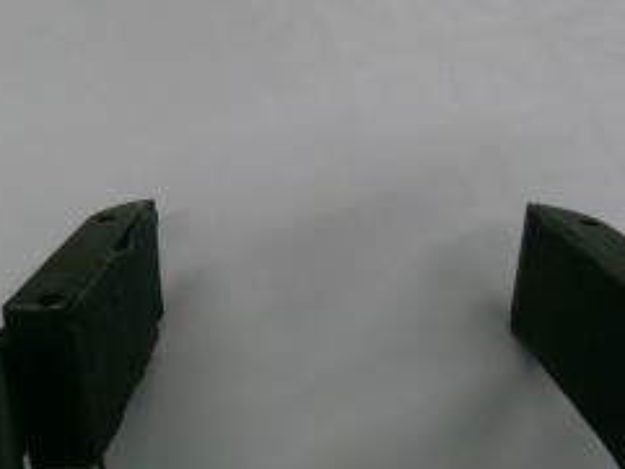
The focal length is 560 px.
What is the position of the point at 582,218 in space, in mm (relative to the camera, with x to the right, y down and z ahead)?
(50, -3, 107)

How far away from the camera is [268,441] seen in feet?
0.435

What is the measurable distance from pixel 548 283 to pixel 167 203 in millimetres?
100

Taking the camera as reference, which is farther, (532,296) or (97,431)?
(532,296)

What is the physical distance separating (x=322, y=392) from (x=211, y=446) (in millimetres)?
29

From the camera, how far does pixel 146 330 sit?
0.328 feet

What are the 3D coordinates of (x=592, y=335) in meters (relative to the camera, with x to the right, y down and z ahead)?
(0.044, 0.016, 0.091)

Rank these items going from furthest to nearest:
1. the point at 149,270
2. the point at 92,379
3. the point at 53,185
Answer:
the point at 53,185 > the point at 149,270 > the point at 92,379

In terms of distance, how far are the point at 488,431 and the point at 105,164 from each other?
12.5cm

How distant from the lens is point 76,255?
0.270ft

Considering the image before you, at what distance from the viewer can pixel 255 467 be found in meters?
0.129

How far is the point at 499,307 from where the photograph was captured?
0.154m

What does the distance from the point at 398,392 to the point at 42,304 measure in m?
0.094

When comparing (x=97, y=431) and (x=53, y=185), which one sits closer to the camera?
(x=97, y=431)

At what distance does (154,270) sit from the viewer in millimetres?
110

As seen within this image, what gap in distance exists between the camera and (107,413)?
0.261 ft

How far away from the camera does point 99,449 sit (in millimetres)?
77

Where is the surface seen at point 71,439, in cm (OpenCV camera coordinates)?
(-3.2, 2.7, 7.4)

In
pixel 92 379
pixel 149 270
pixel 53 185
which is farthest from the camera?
pixel 53 185

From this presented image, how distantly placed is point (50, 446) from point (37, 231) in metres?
0.089

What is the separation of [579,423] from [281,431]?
2.74 inches

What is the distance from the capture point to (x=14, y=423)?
0.060 metres

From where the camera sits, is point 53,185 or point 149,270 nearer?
point 149,270
